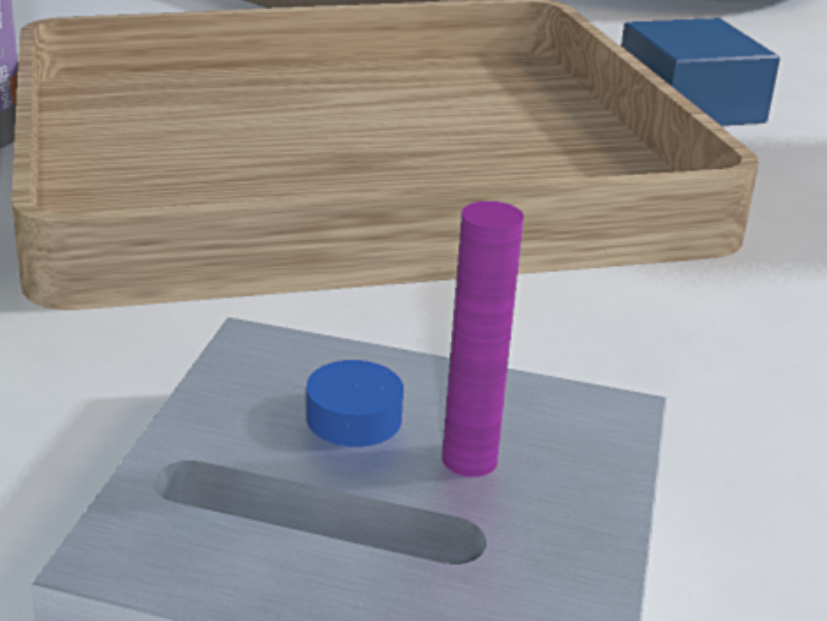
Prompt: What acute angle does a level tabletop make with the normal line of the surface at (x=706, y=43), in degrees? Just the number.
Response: 90

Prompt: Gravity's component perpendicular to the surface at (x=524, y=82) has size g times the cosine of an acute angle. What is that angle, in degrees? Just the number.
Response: 0

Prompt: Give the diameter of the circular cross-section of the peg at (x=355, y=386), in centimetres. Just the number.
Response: 2.2

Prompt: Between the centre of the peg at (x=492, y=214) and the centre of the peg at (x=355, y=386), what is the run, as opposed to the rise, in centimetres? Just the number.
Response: 3.0

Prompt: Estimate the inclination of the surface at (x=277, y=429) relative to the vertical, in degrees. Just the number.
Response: 90

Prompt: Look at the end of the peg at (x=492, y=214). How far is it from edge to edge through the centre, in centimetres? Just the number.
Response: 1.2

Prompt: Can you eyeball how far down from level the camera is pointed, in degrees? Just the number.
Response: 31

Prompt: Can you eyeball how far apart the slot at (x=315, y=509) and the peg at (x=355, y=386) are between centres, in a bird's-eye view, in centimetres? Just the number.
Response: 3.4

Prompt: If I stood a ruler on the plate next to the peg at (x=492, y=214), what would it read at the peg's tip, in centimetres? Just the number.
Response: 6.1

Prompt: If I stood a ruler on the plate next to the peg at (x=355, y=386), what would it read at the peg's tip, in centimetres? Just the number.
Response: 0.9

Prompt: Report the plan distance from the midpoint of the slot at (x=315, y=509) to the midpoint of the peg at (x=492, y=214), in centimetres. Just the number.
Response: 3.9

